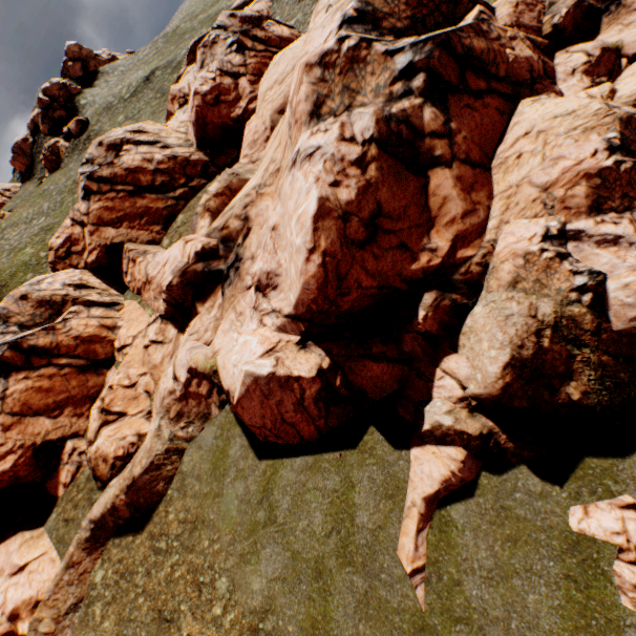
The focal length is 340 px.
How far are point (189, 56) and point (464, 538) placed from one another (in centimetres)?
5978

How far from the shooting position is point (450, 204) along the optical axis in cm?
1066

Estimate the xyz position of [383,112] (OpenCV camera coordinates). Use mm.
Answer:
(2160, -6739, 11002)

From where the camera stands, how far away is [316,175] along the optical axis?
10931mm

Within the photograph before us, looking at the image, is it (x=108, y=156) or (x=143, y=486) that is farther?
(x=108, y=156)

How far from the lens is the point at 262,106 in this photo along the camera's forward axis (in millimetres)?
25372

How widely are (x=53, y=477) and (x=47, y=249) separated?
33.9m

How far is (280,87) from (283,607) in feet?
97.5

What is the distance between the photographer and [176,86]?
38695mm

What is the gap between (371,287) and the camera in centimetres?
1093

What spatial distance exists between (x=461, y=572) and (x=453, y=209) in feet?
33.3

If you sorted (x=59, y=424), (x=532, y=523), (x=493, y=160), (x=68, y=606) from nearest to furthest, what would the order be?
(x=532, y=523), (x=493, y=160), (x=68, y=606), (x=59, y=424)

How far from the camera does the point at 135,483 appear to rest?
1523 cm

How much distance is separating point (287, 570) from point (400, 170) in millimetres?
13551

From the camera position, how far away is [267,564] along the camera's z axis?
1134 cm

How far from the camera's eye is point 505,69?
12.0 m

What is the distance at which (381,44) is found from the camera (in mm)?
11907

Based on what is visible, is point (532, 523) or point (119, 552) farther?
point (119, 552)

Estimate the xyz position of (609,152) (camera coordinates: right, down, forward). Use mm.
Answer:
(7247, -4110, 8312)

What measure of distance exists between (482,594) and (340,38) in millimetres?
17932

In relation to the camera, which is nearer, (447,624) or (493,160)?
(447,624)

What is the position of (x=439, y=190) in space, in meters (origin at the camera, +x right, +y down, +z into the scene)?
(3.92, -4.12, 10.82)

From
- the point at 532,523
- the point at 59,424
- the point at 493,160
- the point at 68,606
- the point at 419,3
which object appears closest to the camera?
the point at 532,523
